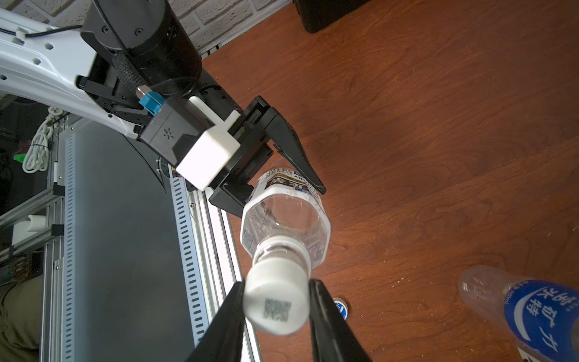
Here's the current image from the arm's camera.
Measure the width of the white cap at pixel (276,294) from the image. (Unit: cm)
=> 2.7 cm
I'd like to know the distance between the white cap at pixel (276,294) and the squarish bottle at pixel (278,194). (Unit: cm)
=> 6.3 cm
